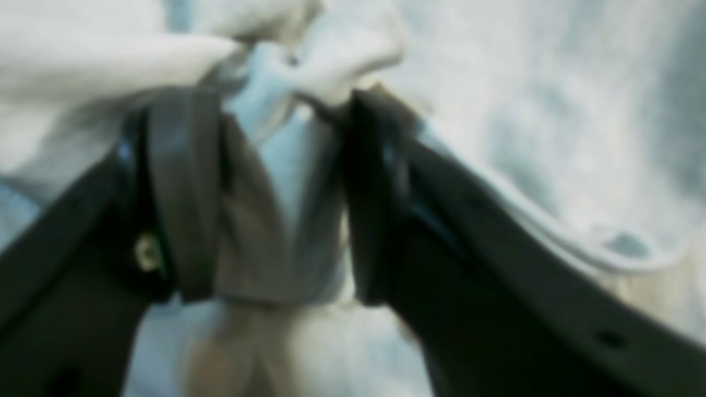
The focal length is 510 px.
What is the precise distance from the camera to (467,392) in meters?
0.079

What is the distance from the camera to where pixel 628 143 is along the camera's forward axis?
5.21 inches

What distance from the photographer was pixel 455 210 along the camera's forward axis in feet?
0.265

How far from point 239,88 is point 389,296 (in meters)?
0.053

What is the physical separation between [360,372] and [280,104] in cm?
6.6

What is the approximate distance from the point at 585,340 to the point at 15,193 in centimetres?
11.0

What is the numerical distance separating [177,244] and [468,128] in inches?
3.00

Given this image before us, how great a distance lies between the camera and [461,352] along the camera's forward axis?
7.9 cm

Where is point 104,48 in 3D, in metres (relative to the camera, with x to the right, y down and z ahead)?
(-0.053, -0.032, 0.100)

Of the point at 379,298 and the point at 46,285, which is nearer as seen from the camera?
the point at 46,285

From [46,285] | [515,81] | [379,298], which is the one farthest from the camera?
[515,81]

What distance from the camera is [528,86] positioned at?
0.130 metres

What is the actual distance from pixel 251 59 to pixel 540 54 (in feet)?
0.234

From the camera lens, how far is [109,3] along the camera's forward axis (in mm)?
106

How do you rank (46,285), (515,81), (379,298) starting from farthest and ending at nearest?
(515,81) → (379,298) → (46,285)

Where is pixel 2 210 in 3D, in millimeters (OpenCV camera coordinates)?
(-79, 3, 104)

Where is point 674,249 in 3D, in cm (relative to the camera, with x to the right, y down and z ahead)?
(7.3, 1.1, 12.9)

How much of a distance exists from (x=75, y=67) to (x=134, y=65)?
0.012m

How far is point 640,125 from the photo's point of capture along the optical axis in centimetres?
13.3

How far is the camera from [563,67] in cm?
13.1

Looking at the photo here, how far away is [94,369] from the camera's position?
2.98 inches

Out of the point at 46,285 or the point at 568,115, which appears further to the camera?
the point at 568,115
